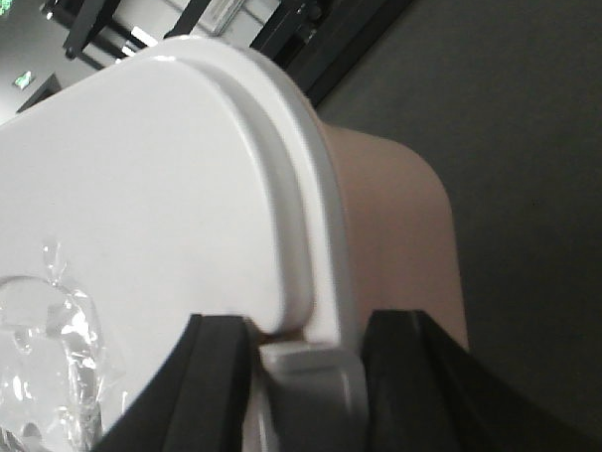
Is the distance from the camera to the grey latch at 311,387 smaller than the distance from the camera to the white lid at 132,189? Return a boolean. True
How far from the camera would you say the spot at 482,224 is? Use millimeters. 501 mm
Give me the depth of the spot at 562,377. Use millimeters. 373 mm
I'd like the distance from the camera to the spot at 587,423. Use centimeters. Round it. 35 cm
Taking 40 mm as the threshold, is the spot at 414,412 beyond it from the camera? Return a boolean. True
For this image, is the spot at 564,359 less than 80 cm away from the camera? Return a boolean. True
